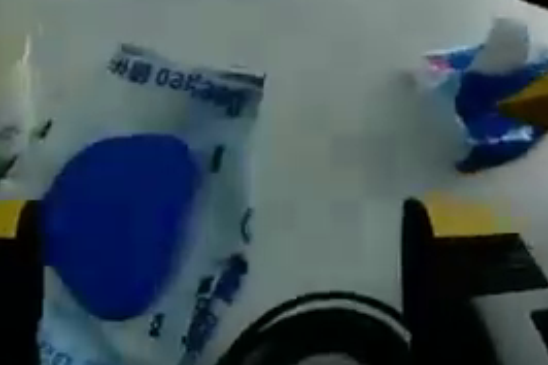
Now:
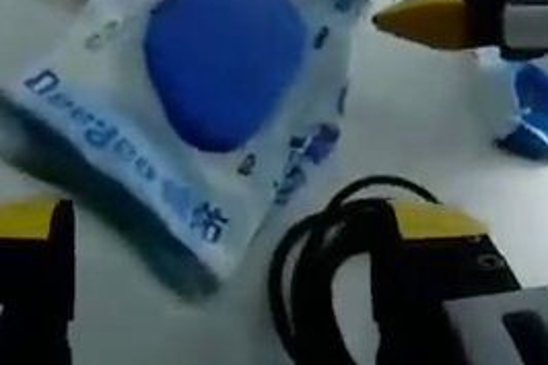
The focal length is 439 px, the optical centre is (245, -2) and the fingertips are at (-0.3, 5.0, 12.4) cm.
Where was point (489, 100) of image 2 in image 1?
[438, 129]
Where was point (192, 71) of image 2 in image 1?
[89, 251]
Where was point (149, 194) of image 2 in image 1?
out of view
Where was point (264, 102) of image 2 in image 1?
[164, 254]
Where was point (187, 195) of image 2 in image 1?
out of view
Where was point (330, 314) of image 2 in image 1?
out of view
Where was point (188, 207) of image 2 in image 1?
out of view
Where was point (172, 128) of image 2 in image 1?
[83, 310]
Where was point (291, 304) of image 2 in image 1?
out of view
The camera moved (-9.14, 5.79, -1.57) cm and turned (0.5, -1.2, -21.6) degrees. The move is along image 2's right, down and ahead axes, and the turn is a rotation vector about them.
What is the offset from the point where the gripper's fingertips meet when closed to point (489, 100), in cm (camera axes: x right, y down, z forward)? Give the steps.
Match in image 1: (438, 129)
Lens distortion: too large to triangulate
Depth by eye ≈ 29.7 cm
Right of the camera ≈ 19.0 cm
Down from the camera ≈ 7.9 cm
From the fingertips = (right, down, depth) - fingertips = (19.0, 7.9, 29.7) - (-0.3, 5.0, 12.4) = (19.3, 2.9, 17.3) cm
Between the fingers? no
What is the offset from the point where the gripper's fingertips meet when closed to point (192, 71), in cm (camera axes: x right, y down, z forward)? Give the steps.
Match in image 1: (89, 251)
Lens distortion: too large to triangulate
Depth by eye ≈ 19.4 cm
Right of the camera = (x - centre x) × depth / focal length = (192 - 245) × 19.4 / 439 = -2.3 cm
Down from the camera = (y - centre y) × depth / focal length = (71 - (-2)) × 19.4 / 439 = 3.2 cm
From the fingertips = (right, down, depth) - fingertips = (-2.3, 3.2, 19.4) - (-0.3, 5.0, 12.4) = (-2.0, -1.8, 7.0) cm
Between the fingers? no
